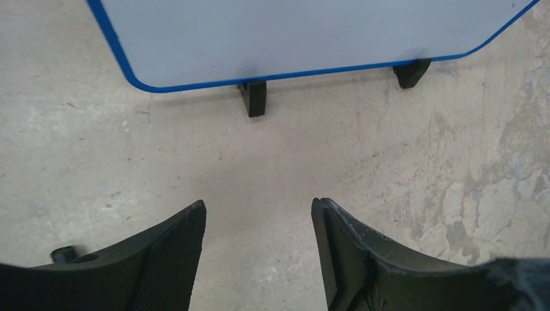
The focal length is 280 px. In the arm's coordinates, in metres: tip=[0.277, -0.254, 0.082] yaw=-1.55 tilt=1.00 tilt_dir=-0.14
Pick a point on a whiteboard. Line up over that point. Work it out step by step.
Whiteboard: at (189, 45)
Going straight down, the gripper lands at: (245, 201)
Gap right in the picture ≈ -0.043 m
Gap up in the picture ≈ 0.089 m
Picture right, in the arm's axes = (cos(yaw), sin(yaw)) = (cos(-1.55), sin(-1.55)) = (0.021, -1.000)
Picture up, in the arm's axes = (-sin(yaw), cos(yaw)) = (1.000, 0.021)
Move = gap right × picture right + gap up × picture up = -0.043 × (0.021, -1.000) + 0.089 × (1.000, 0.021) = (0.088, 0.045) m
Target = tip + move = (0.277, -0.254) + (0.088, 0.045) = (0.365, -0.209) m
Distance to move = √(0.088² + 0.045²) = 0.099 m
Lined up before moving (within 0.02 m)? 0.099 ≥ 0.02, so no
